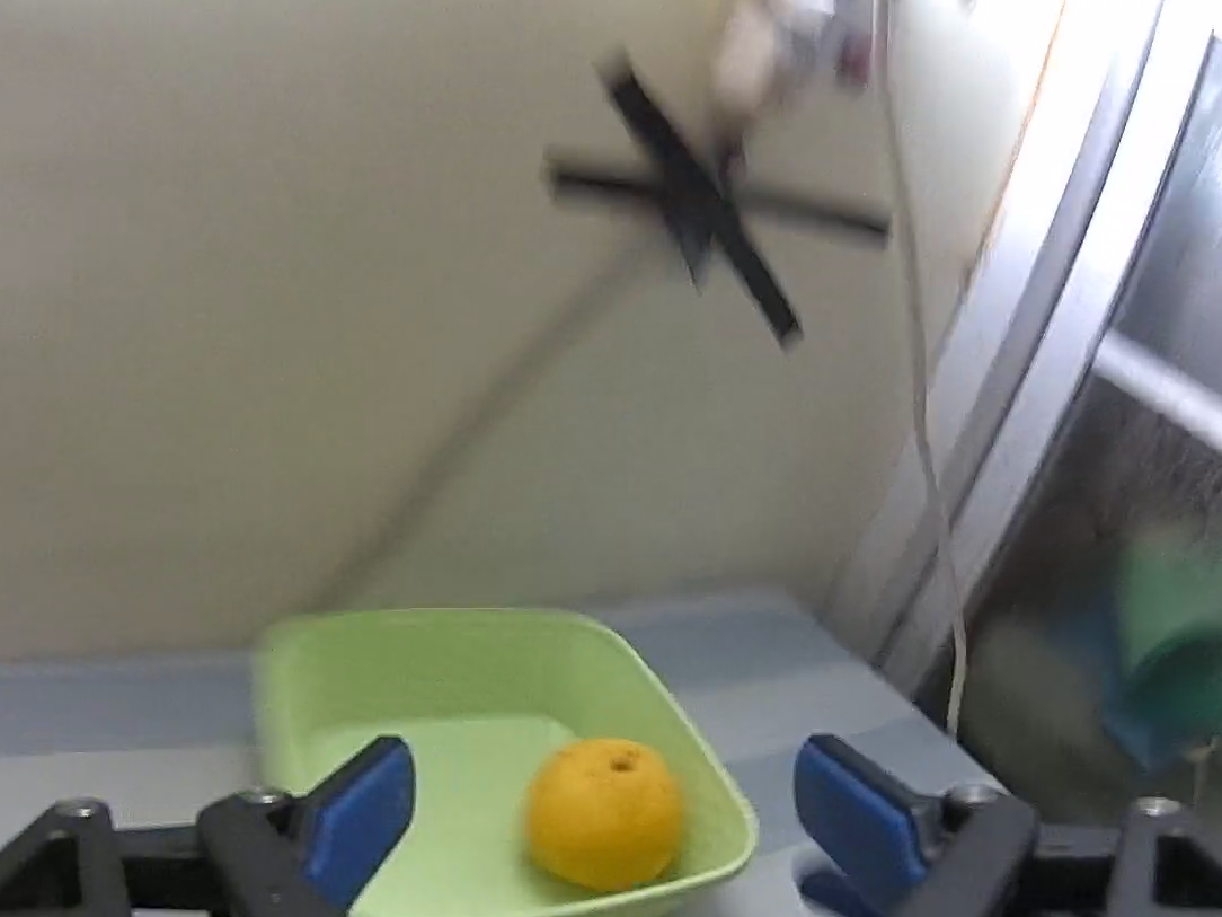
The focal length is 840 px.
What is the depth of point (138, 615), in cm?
35.8
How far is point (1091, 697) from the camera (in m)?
0.54
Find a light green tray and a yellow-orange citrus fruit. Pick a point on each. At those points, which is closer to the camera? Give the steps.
Light green tray: at (416, 650), depth ≈ 37.7 cm
Yellow-orange citrus fruit: at (602, 830), depth ≈ 29.9 cm
Comparison: 29.9 < 37.7
Closer to the camera: yellow-orange citrus fruit
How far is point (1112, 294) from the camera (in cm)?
47.7
